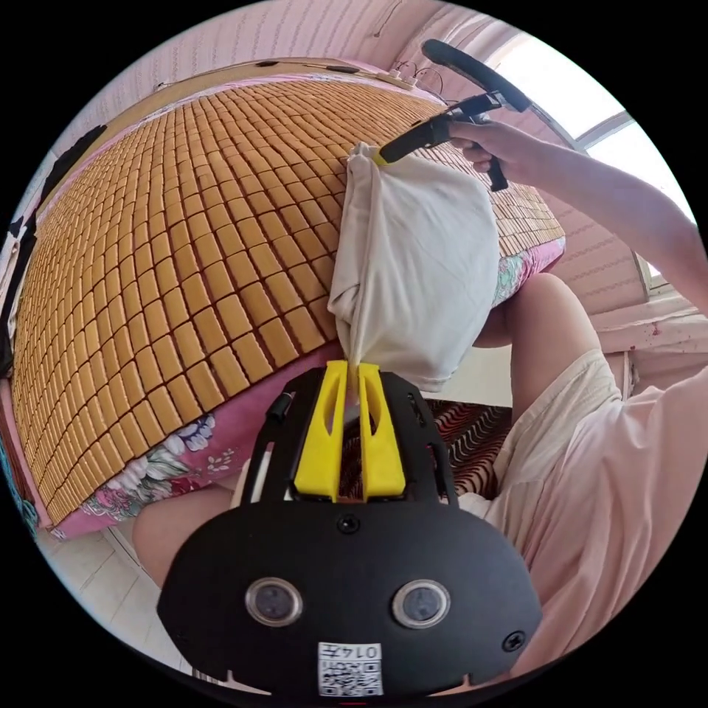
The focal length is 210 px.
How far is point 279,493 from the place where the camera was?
0.185ft

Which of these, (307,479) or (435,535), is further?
(307,479)

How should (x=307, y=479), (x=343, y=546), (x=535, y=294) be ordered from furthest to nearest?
(x=535, y=294) → (x=307, y=479) → (x=343, y=546)

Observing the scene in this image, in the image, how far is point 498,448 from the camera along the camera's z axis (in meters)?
0.243

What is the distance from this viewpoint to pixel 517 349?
0.967 feet

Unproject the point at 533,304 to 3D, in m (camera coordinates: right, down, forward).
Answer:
(0.302, -0.095, 0.270)

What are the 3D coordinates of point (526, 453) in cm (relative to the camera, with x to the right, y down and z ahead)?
(21.1, 11.4, 19.0)

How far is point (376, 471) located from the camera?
65 mm

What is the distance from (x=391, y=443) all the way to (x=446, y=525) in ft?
0.118

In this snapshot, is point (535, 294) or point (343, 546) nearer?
point (343, 546)

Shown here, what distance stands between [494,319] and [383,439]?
440 millimetres

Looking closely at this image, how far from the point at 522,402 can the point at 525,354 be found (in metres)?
0.078

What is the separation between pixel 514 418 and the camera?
267 mm

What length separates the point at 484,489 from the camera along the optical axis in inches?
8.37

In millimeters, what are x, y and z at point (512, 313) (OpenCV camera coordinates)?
(290, -87, 316)

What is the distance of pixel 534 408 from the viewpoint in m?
0.214

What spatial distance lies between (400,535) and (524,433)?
0.274m

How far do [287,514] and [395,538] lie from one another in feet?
0.098

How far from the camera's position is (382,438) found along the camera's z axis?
76mm

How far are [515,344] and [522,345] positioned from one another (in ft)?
0.061

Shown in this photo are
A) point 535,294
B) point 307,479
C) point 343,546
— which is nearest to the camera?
point 343,546

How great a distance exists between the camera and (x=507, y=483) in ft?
0.635

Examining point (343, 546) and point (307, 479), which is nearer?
point (343, 546)
